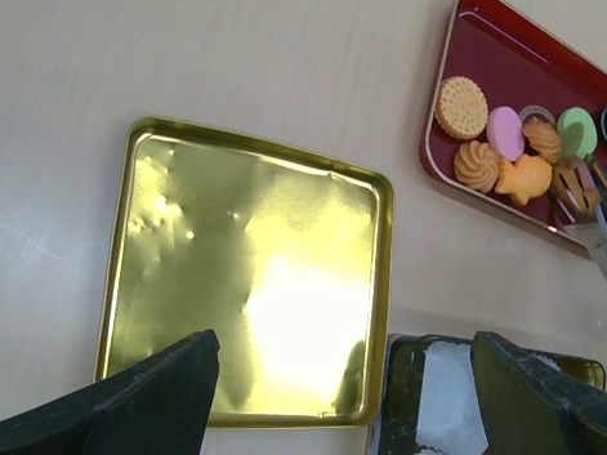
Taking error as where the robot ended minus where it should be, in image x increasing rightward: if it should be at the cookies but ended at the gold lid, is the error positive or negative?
Negative.
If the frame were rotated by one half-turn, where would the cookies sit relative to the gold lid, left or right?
Left.
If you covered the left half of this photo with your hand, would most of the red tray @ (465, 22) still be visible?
Yes.
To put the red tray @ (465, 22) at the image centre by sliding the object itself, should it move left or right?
Left.
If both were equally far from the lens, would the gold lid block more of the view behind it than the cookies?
Yes.
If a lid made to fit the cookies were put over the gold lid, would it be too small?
Yes.
